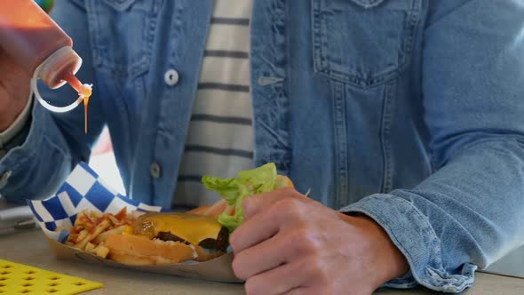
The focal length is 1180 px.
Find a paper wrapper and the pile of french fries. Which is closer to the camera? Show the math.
Paper wrapper: at (113, 203), depth: about 125.8 cm
Pile of french fries: at (98, 229), depth: about 113.7 cm
Comparison: 113.7 < 125.8
Closer to the camera: pile of french fries
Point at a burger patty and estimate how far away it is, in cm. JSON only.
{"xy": [203, 243], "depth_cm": 108.7}
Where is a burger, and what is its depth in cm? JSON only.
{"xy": [194, 223], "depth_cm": 110.4}
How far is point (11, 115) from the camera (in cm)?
128.6
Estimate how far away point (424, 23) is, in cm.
132.0
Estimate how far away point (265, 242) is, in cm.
100.9
